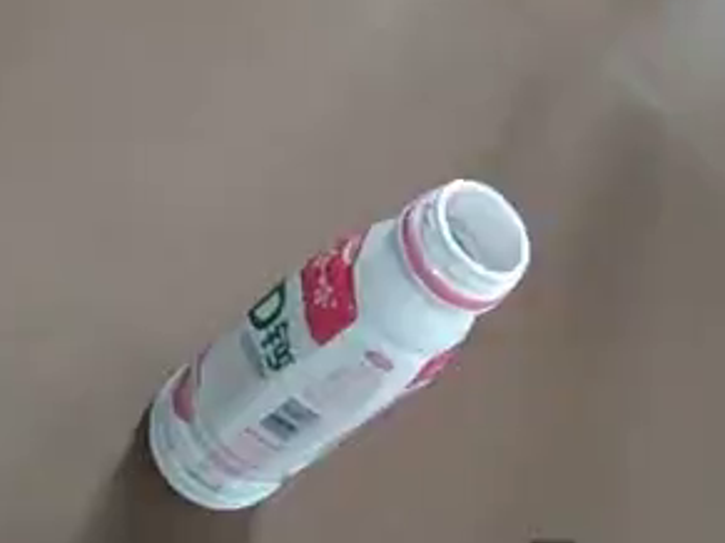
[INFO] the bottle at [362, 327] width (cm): 6
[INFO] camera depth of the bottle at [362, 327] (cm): 31
